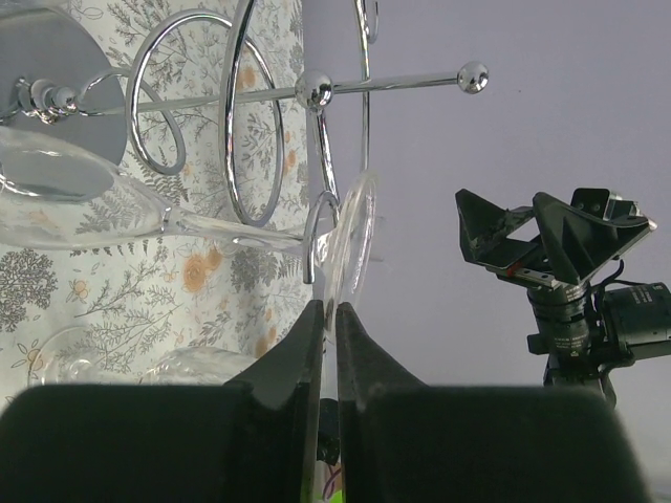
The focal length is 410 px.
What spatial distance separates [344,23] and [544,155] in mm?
441

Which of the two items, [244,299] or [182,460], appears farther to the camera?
[244,299]

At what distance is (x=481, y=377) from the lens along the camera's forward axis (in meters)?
0.866

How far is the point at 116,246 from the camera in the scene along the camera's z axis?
1.228ft

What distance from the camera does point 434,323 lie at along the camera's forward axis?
866 mm

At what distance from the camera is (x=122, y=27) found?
0.363 metres

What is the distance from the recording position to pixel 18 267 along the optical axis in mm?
291

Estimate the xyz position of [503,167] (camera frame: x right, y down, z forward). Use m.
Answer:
(0.302, -0.164, 0.742)

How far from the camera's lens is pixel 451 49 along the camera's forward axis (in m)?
0.718

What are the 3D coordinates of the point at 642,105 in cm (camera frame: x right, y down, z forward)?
(49.2, -24.6, 65.3)

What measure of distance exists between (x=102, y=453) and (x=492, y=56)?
0.815 metres

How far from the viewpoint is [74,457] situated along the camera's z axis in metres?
0.030

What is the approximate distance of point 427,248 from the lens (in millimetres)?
827

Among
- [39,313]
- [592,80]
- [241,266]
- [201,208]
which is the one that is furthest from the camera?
[592,80]

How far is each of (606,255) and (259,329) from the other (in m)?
0.482

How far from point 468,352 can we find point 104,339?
0.704 m

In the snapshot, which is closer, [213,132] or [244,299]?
[213,132]
